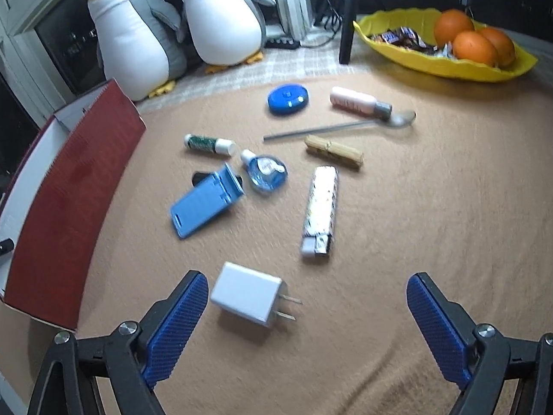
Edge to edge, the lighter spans 0.9 inches.
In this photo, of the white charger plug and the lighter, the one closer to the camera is the white charger plug.
